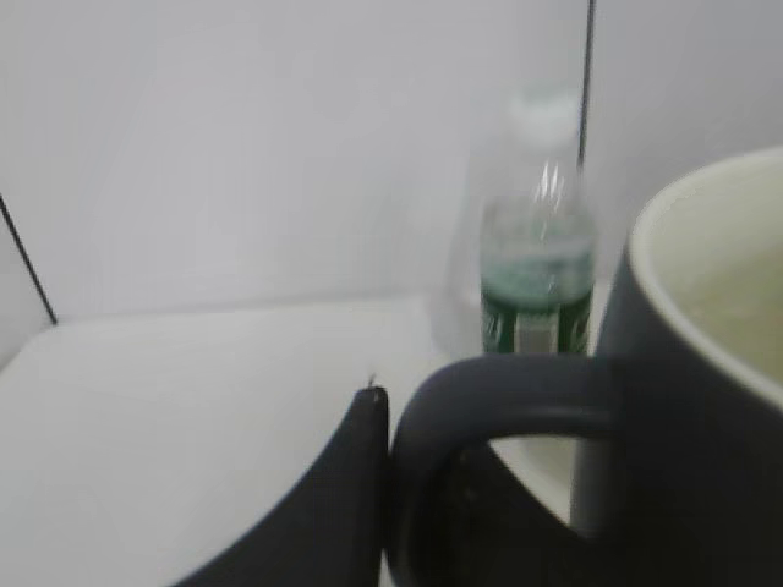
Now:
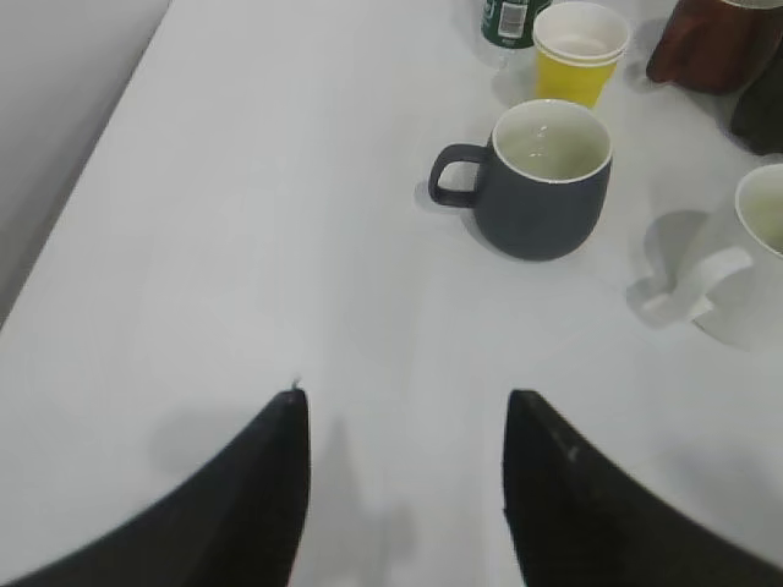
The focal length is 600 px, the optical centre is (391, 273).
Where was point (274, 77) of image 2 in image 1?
[142, 482]
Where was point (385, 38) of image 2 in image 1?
[334, 380]
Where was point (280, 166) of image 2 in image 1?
out of view
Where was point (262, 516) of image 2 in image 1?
on the gripper
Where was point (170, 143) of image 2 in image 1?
out of view
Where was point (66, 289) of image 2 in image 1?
out of view
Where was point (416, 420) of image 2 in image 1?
out of view
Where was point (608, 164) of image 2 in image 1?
out of view
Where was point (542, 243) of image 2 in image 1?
out of view
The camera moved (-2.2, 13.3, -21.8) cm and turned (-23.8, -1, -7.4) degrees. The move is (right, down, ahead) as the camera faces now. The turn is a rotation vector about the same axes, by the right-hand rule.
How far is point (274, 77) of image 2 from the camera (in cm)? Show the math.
In image 1: (142, 482)
Lens distortion: small
Without the rotation = (142, 482) rotated by (23.8, 1, 7.4) degrees = (157, 194)
Disparity in x = 157 - 274 = -117 px
Pixels from centre = 157 - 391 = -234 px
Depth = (focal length × move right - pixels from centre × move ahead) / disparity = (600 × (-2.2) - (-234) × (-21.8)) / (-117) = (-1320 - 5101.2) / (-117) = -6421.2 / (-117) = 54.9 cm
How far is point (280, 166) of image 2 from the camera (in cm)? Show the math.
In image 1: out of view, so can't triangulate
Depth ≈ 48.2 cm
